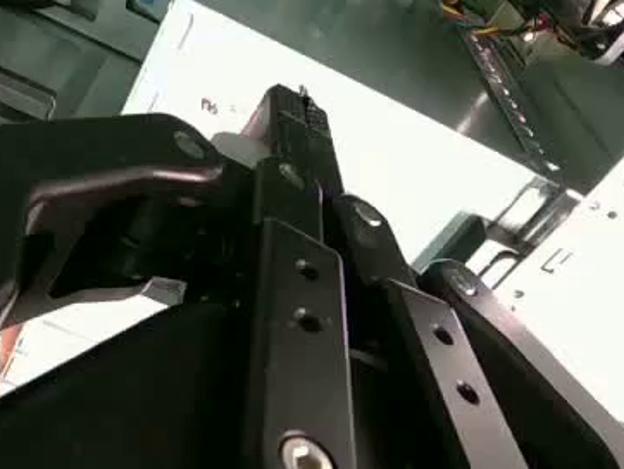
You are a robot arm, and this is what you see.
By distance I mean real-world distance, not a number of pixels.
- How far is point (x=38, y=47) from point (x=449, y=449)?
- 304 millimeters
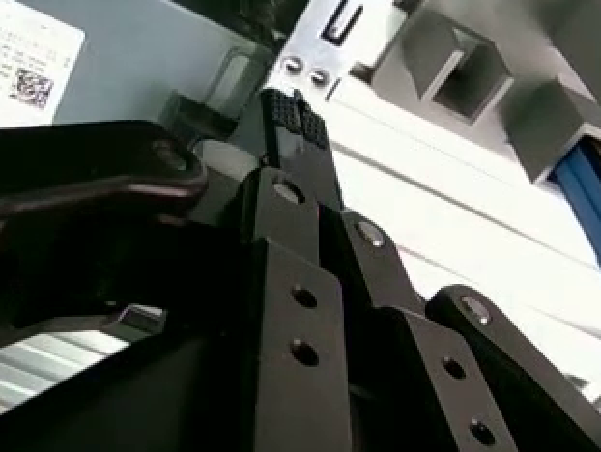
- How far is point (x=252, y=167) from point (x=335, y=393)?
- 65 millimeters
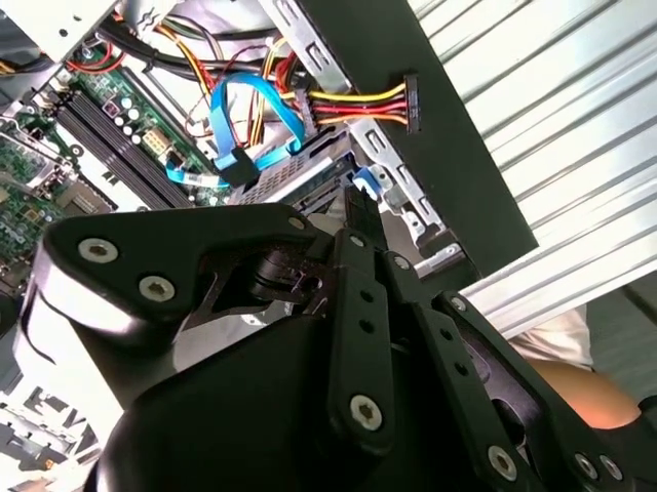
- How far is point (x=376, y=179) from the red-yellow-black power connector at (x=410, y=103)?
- 56 millimeters
